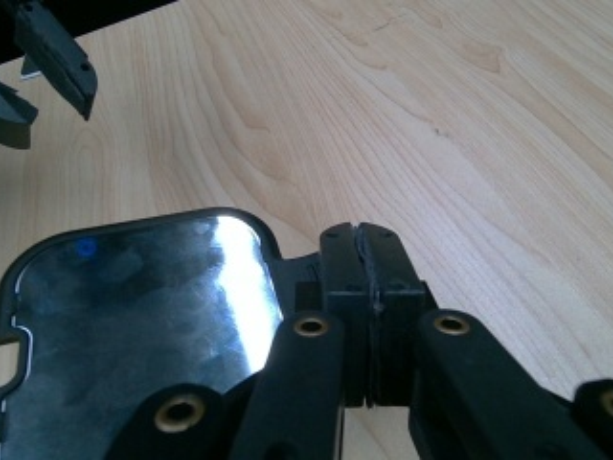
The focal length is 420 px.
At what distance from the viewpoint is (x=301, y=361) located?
0.205 ft

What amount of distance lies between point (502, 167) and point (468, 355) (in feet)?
0.66

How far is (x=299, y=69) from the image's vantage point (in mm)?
316

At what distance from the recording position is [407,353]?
0.257ft

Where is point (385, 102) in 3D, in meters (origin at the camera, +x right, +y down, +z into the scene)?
(0.054, -0.086, 0.280)

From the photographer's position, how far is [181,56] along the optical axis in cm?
35.4

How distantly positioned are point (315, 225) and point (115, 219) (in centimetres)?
12.9

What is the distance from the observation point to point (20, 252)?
0.27 m

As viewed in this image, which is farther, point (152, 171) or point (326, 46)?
point (326, 46)

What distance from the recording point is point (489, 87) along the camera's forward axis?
0.27m

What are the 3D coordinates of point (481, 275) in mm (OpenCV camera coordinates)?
(86, 22, 202)

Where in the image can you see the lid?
[135, 317]

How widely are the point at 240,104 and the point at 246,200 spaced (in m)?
0.09

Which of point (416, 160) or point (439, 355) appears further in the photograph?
point (416, 160)

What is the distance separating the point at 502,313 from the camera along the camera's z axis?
0.19 metres

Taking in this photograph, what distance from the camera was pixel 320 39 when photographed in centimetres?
33.2

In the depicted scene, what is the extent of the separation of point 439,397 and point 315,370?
0.02 m

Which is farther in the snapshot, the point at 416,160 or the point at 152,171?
the point at 152,171
